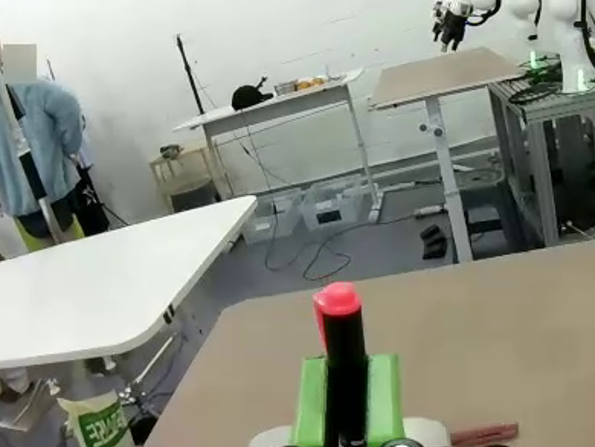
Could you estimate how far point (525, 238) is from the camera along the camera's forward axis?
222.3cm

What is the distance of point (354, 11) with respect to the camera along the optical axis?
3.754 meters

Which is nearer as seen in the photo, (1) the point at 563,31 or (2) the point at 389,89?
(1) the point at 563,31

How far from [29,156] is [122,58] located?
9.274 feet

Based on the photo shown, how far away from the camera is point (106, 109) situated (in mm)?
4386

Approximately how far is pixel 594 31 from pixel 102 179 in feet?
12.982

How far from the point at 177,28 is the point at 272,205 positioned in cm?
155.7

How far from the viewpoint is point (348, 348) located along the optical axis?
13.8 centimetres

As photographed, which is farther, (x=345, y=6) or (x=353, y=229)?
(x=345, y=6)

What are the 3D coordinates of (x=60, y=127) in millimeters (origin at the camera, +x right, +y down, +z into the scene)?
(-1057, -430, 2290)

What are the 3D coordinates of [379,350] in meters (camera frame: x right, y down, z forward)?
(0.081, 0.127, 0.543)

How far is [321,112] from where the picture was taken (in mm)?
4010

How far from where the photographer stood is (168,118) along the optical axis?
4322mm

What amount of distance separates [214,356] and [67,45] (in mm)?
4352

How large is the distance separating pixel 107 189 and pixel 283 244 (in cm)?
203.4

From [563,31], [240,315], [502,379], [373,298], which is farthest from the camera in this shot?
[563,31]

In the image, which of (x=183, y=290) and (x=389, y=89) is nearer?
(x=183, y=290)

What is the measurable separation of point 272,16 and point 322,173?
124.3 centimetres

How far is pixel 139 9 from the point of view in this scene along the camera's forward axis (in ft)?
13.155

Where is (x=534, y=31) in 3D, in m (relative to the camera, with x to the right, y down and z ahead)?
(1.265, -1.059, 2.690)

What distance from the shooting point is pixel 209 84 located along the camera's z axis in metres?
4.150

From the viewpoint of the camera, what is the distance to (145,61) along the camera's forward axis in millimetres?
4165

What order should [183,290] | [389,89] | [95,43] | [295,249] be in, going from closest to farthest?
[183,290]
[389,89]
[295,249]
[95,43]
